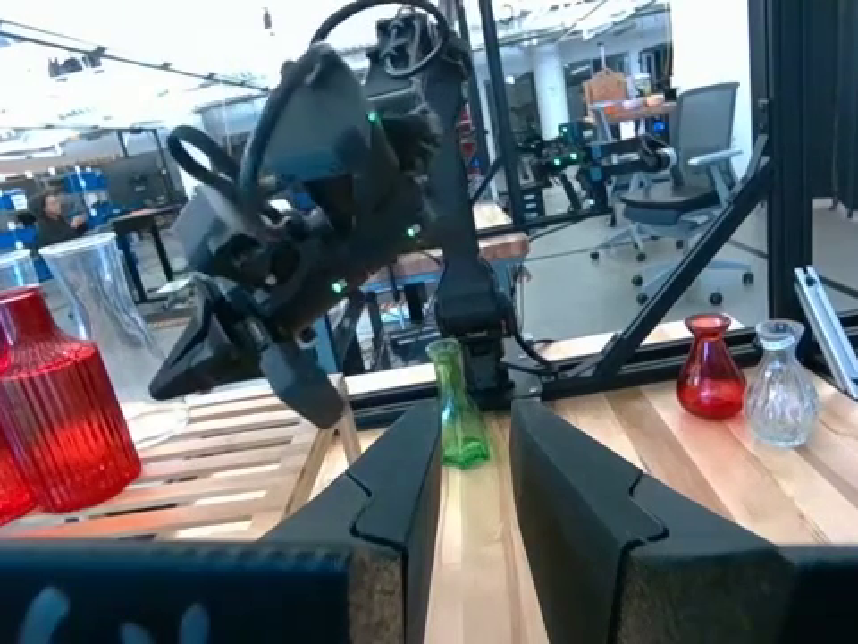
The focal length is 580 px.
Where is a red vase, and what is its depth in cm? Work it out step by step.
Position in the image: (45, 374)
Edge pixels: (10, 290), (98, 503)
Span in pixels = √((98 - 10)² + (503 - 290)²) = 230 px
Actual span ≈ 13.0 cm
Distance = focal length · actual span / span in pixels = 580 · 13.0 / 230 = 32.8 cm
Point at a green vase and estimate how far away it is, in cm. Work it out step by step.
Position in the image: (463, 421)
Edge pixels: (450, 338), (467, 467)
Span in pixels = √((467 - 450)² + (467 - 338)²) = 130 px
Actual span ≈ 13.9 cm
Distance = focal length · actual span / span in pixels = 580 · 13.9 / 130 = 62.0 cm
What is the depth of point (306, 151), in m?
0.29
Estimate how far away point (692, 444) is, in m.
0.56
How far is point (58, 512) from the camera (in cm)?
33.1
